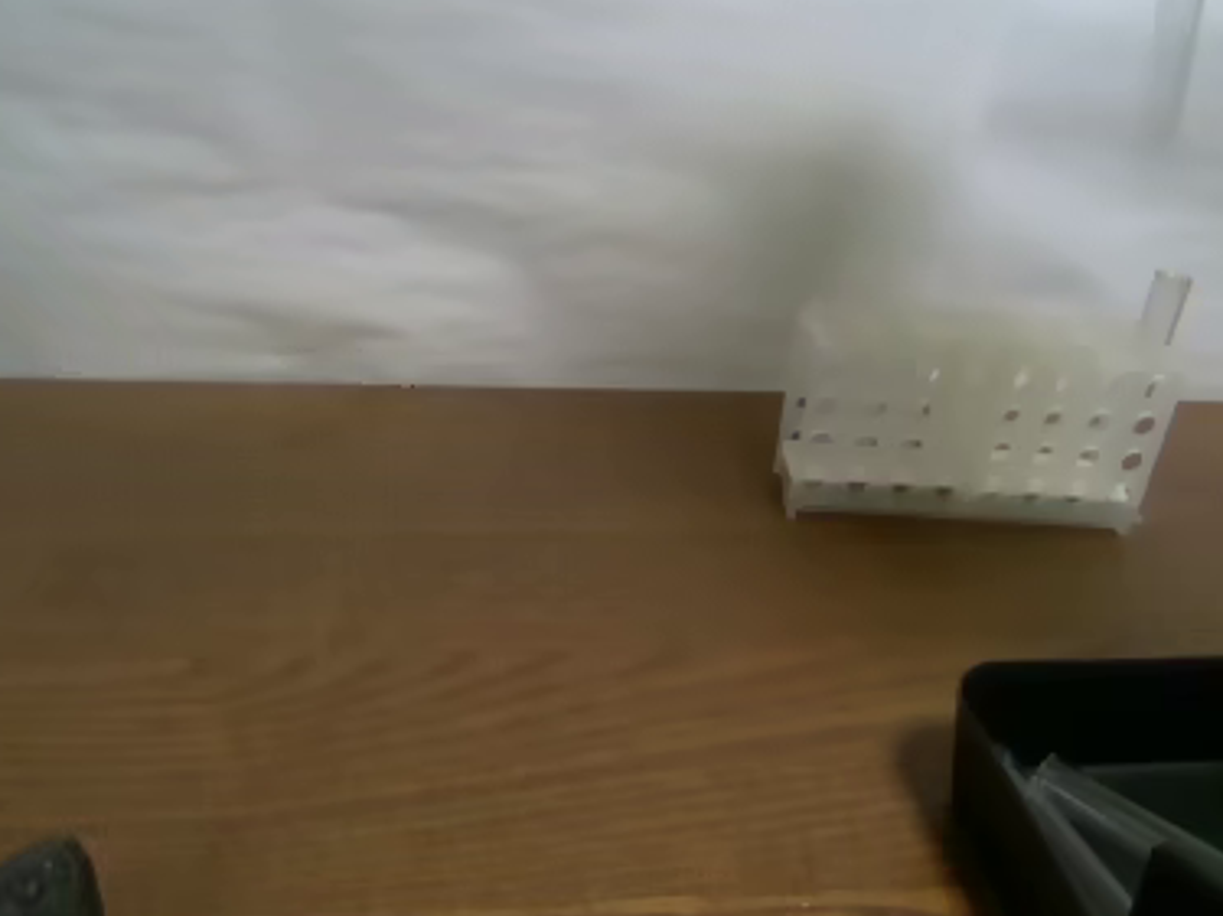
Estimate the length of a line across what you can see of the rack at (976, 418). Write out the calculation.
True span ≈ 18.1 cm
Edges: (791, 383), (1175, 403)
Span in the image = √((1175 - 791)² + (403 - 383)²) = 385 px
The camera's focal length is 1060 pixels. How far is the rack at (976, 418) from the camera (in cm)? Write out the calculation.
Distance from the camera = focal length · true span / span in the image = 1060 · 18.1 / 385 = 49.8 cm
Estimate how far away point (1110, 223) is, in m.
0.63
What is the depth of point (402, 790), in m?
0.35
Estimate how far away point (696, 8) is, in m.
0.55
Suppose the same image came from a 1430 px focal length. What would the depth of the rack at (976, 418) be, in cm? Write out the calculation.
Distance from the camera = focal length · true span / span in the image = 1430 · 18.1 / 385 = 67.2 cm
